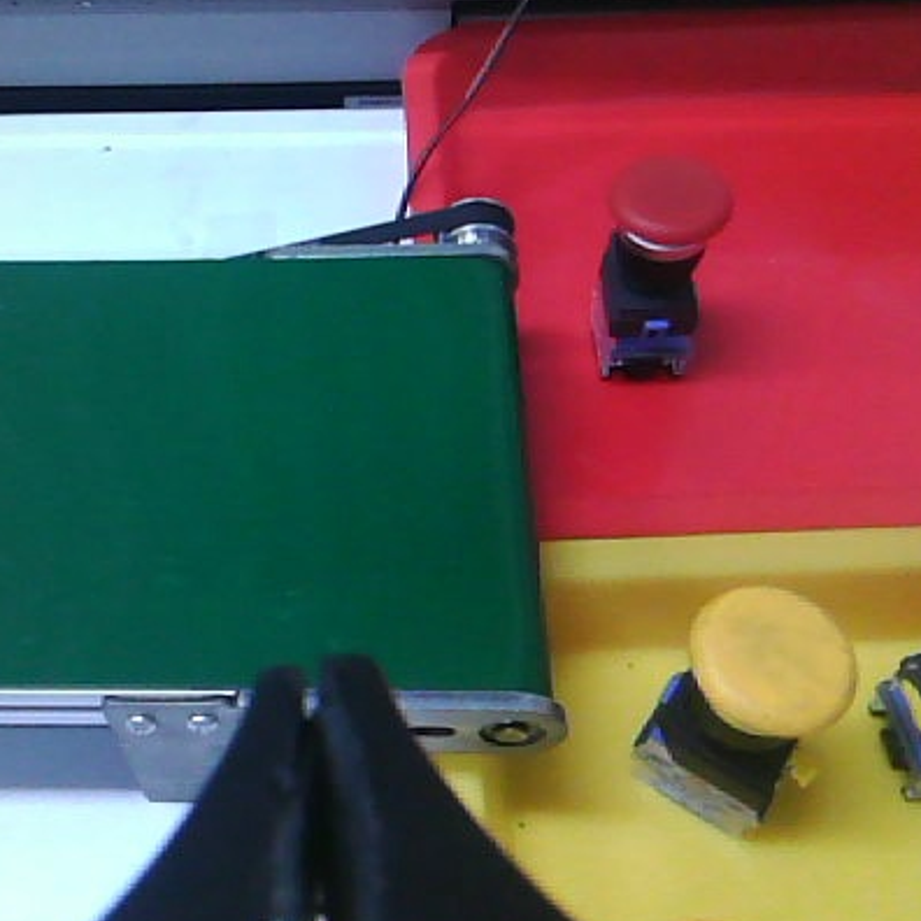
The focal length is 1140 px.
Which of the image's two halves, left or right, should you print if you want the part of the red tray @ x=868, y=384 out of the print? Format: JSON
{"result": "left"}
If the image were rotated by two quarter turns, would the red tray @ x=868, y=384 sit on the right or left? Format: JSON
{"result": "left"}
